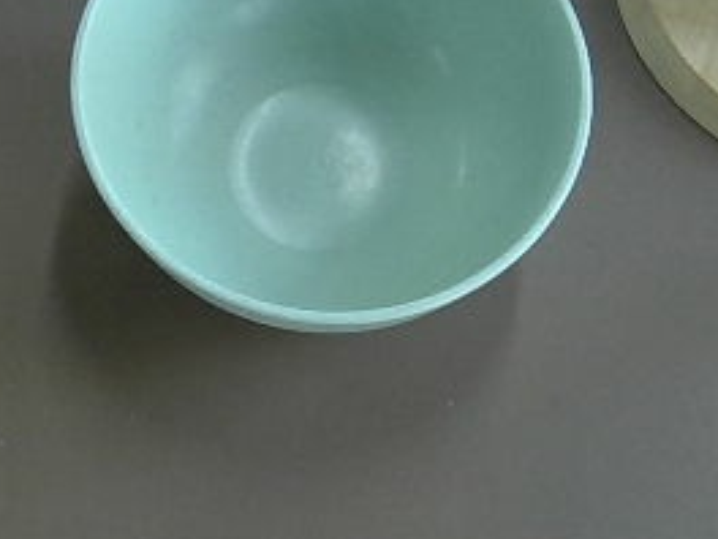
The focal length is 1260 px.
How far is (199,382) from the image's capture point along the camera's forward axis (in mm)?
356

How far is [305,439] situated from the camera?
35.3 cm

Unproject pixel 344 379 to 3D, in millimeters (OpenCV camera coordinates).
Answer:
(-4, 32, 360)

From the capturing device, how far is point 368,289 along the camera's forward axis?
338 millimetres

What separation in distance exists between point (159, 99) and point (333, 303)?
0.258 feet

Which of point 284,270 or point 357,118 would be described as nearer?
point 284,270

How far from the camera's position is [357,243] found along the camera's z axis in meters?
0.360

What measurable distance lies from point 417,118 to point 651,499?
127mm

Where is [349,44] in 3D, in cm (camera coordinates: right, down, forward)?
(-0.3, -6.6, 37.4)

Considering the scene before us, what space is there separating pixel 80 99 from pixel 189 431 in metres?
0.097

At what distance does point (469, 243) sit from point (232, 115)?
8.3 centimetres

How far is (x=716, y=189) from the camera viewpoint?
0.391m

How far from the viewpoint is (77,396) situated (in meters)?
0.351

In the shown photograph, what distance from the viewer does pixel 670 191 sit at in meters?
0.389

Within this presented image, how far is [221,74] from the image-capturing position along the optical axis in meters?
0.368

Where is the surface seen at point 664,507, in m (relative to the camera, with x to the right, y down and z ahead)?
(0.085, 0.067, 0.355)

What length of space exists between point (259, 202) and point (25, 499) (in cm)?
10.7

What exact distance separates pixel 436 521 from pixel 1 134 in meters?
0.173

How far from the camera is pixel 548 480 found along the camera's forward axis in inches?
13.97
